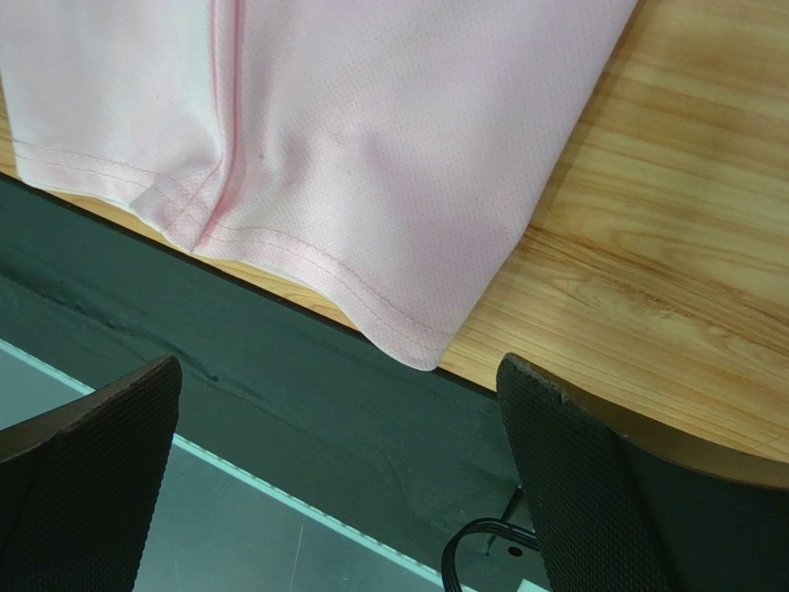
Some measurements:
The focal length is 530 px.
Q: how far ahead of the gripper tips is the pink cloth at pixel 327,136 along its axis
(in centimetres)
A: ~7.4 centimetres.
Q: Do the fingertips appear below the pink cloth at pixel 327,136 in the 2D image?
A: Yes.
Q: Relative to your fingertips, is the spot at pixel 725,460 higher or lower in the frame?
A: Lower.
